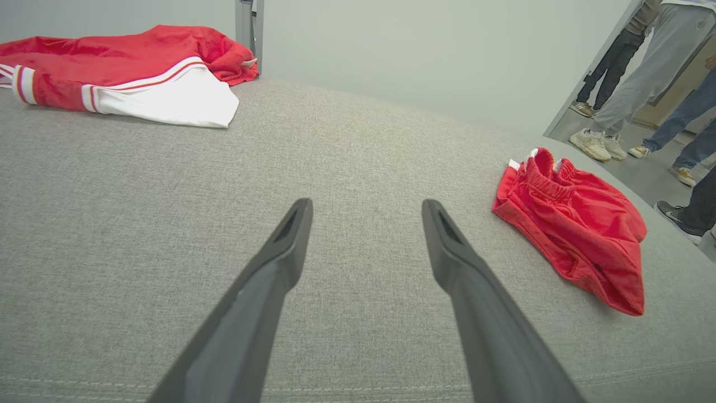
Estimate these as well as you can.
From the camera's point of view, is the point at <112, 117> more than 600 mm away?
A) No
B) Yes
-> A
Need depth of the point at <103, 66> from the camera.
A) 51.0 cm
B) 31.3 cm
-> B
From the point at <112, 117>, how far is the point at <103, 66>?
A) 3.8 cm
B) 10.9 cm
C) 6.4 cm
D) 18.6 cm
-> B
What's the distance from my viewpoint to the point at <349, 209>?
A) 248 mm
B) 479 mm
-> A
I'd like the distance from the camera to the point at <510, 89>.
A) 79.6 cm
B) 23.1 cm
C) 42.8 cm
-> A
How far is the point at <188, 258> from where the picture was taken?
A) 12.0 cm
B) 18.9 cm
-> B
